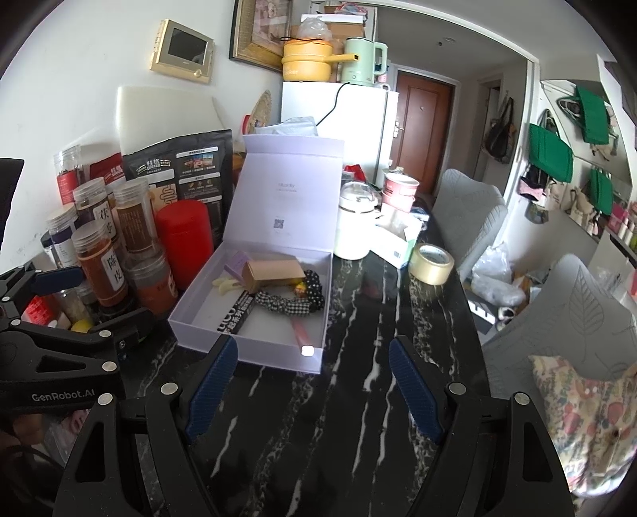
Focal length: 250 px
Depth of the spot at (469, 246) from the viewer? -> 0.557 meters
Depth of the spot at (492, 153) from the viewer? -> 1.517 meters
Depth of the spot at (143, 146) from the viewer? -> 0.390 meters
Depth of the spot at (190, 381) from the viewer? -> 0.077 meters
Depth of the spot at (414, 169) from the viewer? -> 3.497 meters
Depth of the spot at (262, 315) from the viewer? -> 0.398 meters
